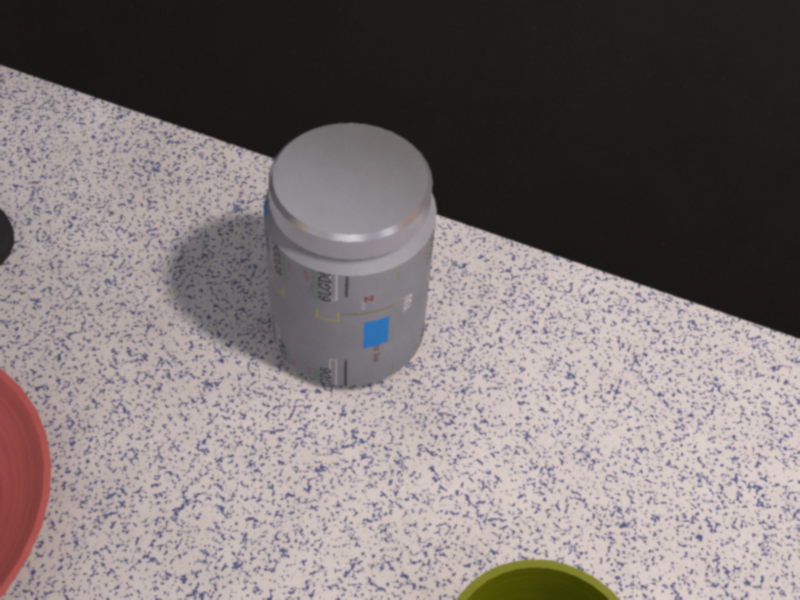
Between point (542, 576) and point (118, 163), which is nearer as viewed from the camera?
point (542, 576)

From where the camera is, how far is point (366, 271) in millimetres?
459

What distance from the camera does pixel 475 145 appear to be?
3.174 feet

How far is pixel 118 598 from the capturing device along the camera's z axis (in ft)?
1.509

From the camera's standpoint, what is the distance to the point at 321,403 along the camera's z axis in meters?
0.523

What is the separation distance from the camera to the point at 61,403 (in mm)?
517

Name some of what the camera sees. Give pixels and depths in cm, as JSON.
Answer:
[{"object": "jar", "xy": [349, 252], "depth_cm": 45.2}]

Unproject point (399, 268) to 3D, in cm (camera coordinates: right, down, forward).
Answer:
(0.0, -1.3, 46.6)

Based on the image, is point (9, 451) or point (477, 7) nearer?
point (9, 451)

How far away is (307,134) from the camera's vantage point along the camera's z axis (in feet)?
1.577

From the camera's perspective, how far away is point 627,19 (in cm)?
81.3

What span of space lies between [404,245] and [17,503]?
195 mm

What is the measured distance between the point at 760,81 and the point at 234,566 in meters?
0.545

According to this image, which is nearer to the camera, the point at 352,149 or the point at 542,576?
the point at 542,576

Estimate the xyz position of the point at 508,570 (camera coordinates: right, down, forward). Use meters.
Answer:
(0.037, 0.093, 0.381)

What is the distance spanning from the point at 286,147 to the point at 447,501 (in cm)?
17.1

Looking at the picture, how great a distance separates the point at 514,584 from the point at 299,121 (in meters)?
0.712

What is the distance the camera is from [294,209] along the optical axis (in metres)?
0.453
